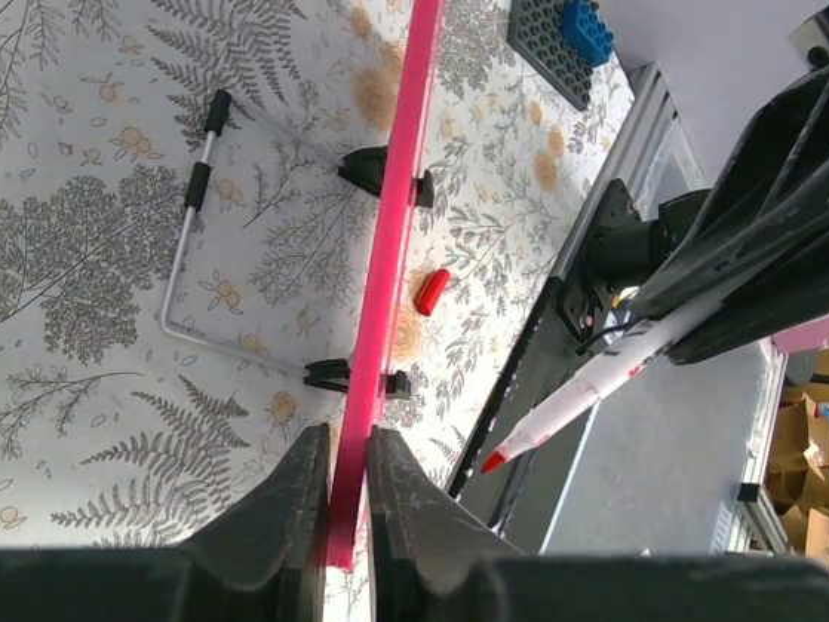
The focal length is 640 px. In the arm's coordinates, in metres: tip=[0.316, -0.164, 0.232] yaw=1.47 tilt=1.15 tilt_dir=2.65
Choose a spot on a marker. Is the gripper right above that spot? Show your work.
Marker: pixel (647, 340)
Where the gripper would land: (71, 443)
Gap right in the picture ≈ 0.064 m
Gap up in the picture ≈ 0.027 m
Picture right, in the arm's axes = (cos(yaw), sin(yaw)) = (cos(1.47), sin(1.47)) = (0.101, 0.995)
Picture up, in the arm's axes = (-sin(yaw), cos(yaw)) = (-0.995, 0.101)
Move = gap right · picture right + gap up · picture up = 0.064 · (0.101, 0.995) + 0.027 · (-0.995, 0.101) = (-0.020, 0.066) m
New position = tip + move = (0.316, -0.164) + (-0.020, 0.066) = (0.296, -0.098) m
Distance to move = √((-0.020)² + 0.066²) = 0.069 m
Lined up (within 0.02 m)? 0.069 ≥ 0.02, so no
